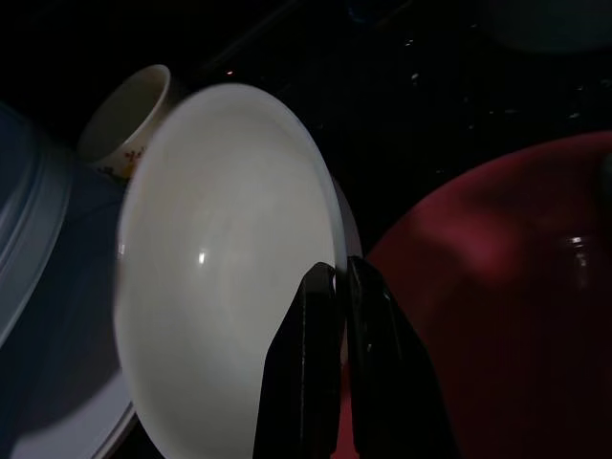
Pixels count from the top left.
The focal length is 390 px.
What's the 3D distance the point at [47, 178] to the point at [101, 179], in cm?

5.1 centimeters.

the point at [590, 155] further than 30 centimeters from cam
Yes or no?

No.

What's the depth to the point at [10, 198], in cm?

16.8 centimeters.

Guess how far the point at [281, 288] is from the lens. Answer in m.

0.164 meters.

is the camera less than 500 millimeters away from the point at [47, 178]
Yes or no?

Yes.

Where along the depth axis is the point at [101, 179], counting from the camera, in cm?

24.5 centimeters.

